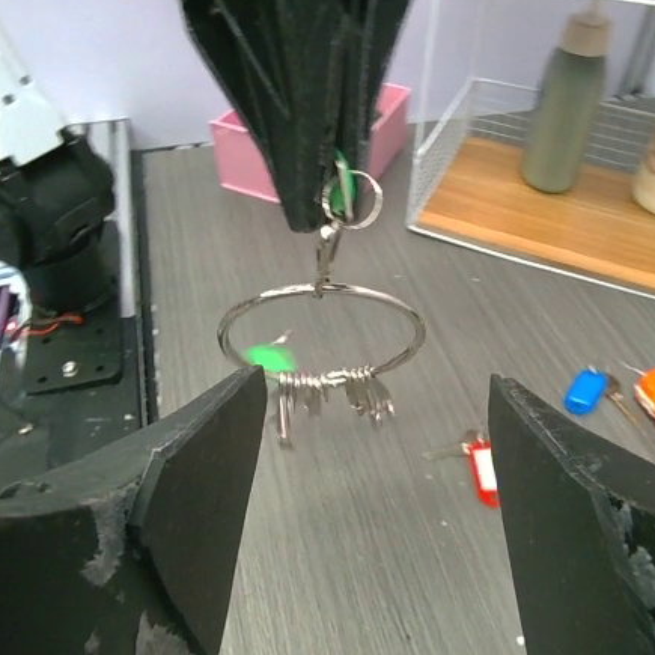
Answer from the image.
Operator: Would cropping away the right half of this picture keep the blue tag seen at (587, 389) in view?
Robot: No.
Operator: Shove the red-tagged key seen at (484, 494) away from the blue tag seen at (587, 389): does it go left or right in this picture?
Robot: Left.
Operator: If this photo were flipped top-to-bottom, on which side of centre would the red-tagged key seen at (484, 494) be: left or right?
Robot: Right.
